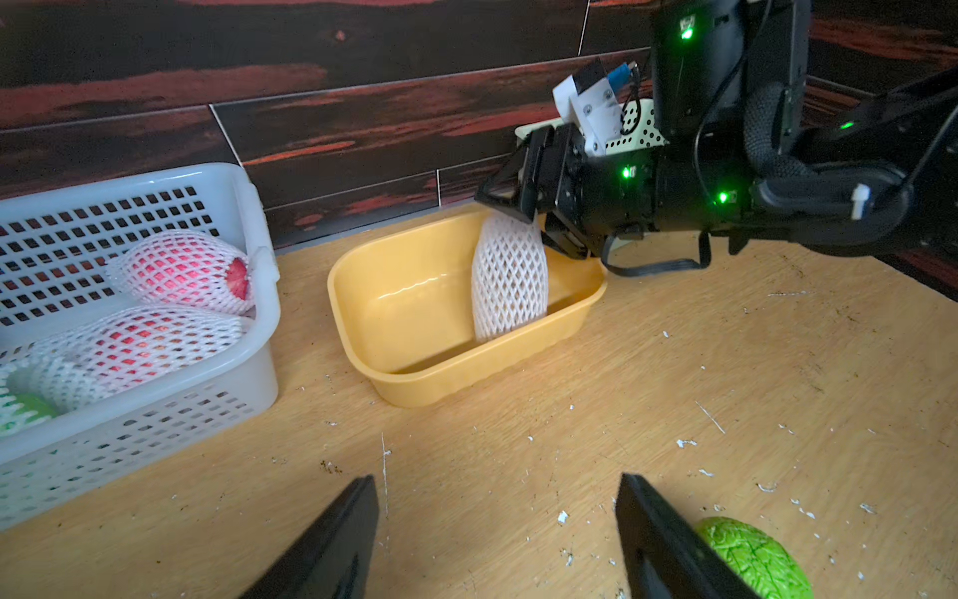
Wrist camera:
Suppose the image were accidentally flipped top-to-bottom. On which side of centre would the white basket at (248,208) then be, left or right?

left

Does moving the white basket at (248,208) to the image centre require increasing its x-coordinate?

yes

